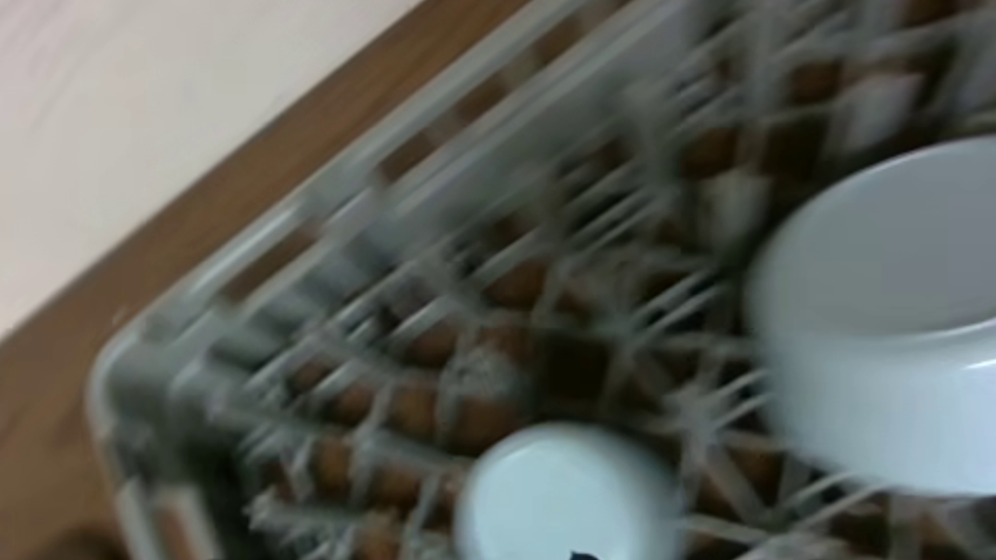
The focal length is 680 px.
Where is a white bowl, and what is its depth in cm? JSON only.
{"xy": [917, 276], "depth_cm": 18.3}
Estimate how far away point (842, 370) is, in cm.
18.8
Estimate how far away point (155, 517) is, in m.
0.29
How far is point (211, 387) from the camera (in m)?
0.36
